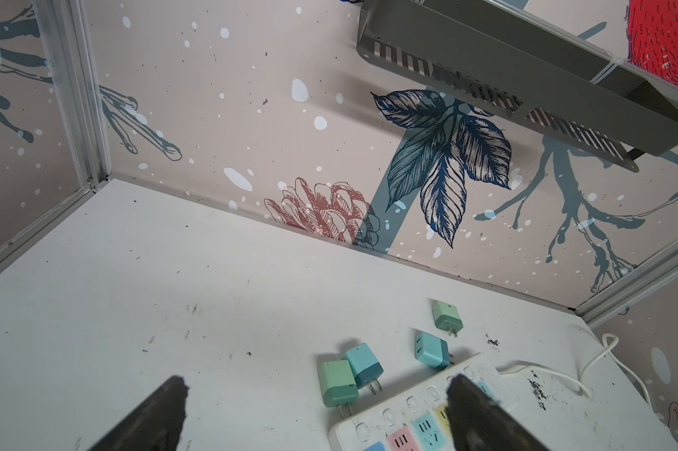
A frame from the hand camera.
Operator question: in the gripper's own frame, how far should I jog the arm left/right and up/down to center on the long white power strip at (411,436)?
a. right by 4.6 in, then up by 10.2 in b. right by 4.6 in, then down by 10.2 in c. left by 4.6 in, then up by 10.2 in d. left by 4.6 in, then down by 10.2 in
b.
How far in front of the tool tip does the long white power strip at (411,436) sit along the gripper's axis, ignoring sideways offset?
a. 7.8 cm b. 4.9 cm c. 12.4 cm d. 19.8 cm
c.
